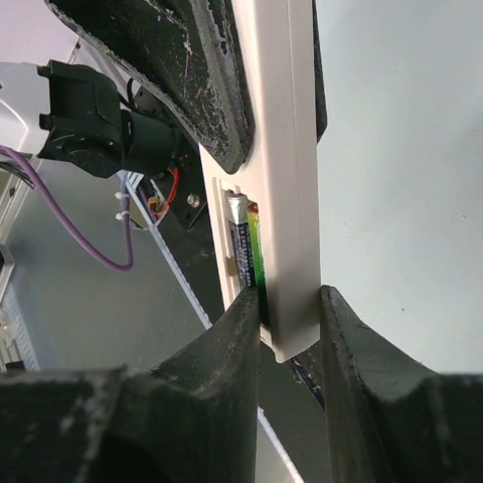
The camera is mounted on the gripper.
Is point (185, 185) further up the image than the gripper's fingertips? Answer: Yes.
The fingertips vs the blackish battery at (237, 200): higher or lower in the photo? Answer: Lower.
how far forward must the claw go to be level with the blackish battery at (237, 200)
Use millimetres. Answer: 13 millimetres.
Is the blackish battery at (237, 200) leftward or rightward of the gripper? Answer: Left.
